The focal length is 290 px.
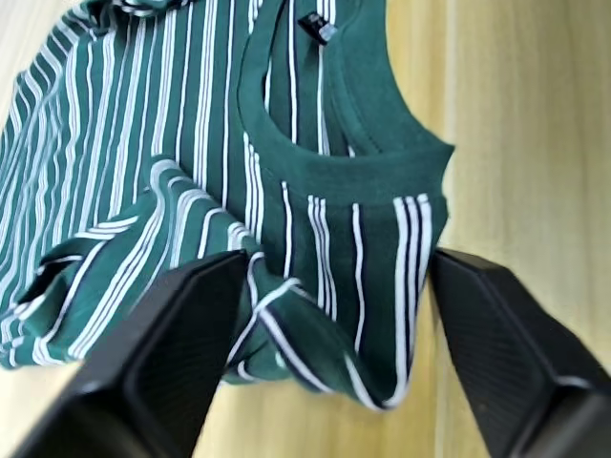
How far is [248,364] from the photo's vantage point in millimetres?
101

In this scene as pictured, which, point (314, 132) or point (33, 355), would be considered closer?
point (314, 132)

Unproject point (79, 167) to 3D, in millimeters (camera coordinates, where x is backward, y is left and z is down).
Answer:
(-207, 166, -54)

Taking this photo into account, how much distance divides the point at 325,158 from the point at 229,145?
0.06 metres

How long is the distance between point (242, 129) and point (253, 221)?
5.0 centimetres

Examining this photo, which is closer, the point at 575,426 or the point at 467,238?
the point at 575,426

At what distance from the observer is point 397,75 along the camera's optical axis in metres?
0.11

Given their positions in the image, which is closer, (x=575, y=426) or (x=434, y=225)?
(x=575, y=426)

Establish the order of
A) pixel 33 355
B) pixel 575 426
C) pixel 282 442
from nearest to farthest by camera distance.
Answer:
1. pixel 575 426
2. pixel 282 442
3. pixel 33 355

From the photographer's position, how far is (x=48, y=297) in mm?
160

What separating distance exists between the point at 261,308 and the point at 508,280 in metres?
0.07

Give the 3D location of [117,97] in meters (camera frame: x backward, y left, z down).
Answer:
(-0.204, 0.137, -0.103)

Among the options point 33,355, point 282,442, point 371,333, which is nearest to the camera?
point 371,333

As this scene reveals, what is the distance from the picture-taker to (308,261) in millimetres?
110

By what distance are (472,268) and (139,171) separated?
18.3 centimetres

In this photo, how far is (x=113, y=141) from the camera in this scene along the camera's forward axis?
0.639 feet

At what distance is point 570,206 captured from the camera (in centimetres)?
8.6

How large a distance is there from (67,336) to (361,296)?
6.37 inches

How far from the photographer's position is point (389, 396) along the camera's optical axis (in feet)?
0.27

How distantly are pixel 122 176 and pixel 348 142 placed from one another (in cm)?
14.9

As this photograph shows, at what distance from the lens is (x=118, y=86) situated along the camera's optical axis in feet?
0.68

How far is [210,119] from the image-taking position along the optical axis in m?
0.16

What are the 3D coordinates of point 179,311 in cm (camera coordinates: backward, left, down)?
(-6.0, 2.8, 1.4)
